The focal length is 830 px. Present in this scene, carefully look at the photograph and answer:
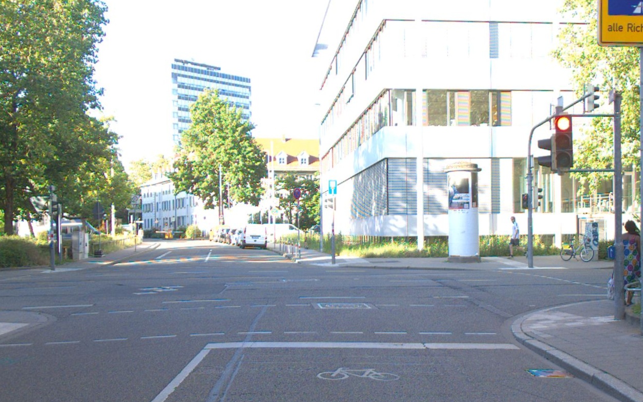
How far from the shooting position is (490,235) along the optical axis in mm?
41662

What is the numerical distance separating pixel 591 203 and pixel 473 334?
120 feet

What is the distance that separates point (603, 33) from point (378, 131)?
39.9 m

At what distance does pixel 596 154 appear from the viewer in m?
37.3

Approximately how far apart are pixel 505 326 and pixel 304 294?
679cm

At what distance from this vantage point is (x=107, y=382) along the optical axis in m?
8.86

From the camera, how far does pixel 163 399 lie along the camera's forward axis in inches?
307

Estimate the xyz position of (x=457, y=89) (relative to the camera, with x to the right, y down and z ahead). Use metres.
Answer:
(7.80, -6.11, 47.41)

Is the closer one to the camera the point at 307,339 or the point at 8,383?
the point at 8,383

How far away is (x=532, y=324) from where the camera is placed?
13.5 meters

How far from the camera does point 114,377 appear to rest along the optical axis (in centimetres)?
916

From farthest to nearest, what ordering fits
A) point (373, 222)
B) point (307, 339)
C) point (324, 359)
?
1. point (373, 222)
2. point (307, 339)
3. point (324, 359)

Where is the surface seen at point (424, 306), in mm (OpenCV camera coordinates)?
(2060, 2014, 16393)

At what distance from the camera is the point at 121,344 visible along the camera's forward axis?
11867mm

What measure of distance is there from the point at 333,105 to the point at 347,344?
6925 centimetres

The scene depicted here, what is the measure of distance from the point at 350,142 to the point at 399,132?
789 inches

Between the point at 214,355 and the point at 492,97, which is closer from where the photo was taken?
the point at 214,355

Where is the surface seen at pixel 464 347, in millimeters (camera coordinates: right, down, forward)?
(1940, 1888, 11055)

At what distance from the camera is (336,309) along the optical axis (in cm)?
1568

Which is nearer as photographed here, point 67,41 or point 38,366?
point 38,366

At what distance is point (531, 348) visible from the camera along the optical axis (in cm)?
1111

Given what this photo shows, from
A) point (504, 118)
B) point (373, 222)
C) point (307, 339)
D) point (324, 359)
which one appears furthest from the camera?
point (373, 222)

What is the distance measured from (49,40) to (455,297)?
21.2 m
